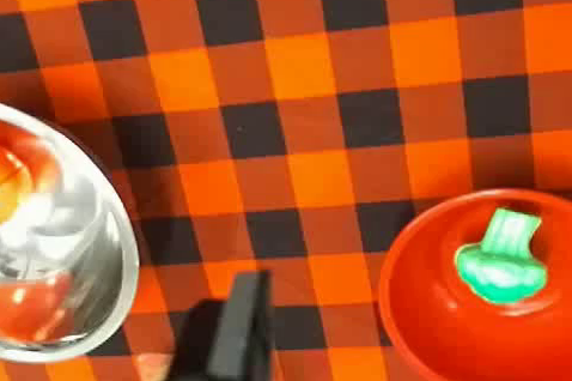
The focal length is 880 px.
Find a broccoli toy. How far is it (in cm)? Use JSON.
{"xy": [501, 256], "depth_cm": 55.6}
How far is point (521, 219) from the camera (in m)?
0.555
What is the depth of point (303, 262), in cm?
63.6
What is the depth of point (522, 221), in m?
0.555
